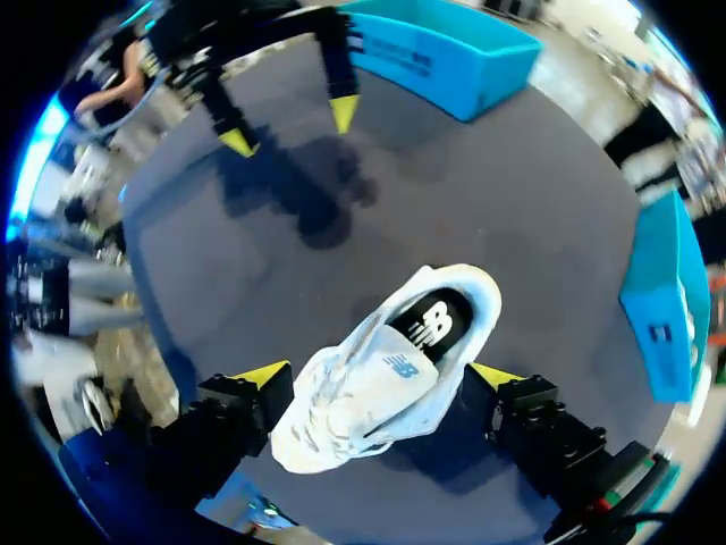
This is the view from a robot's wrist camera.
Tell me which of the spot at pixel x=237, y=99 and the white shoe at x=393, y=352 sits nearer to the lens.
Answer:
That would be the white shoe at x=393, y=352.
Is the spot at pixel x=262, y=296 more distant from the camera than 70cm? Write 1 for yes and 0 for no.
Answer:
0
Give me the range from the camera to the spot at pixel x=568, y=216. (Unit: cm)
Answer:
28.6cm, roughly.
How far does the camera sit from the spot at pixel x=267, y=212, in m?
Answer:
0.296m or so.
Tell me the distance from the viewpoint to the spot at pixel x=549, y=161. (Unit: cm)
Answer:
Approximately 30.4cm.
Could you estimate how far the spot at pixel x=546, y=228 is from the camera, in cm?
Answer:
It's 28.2cm away.
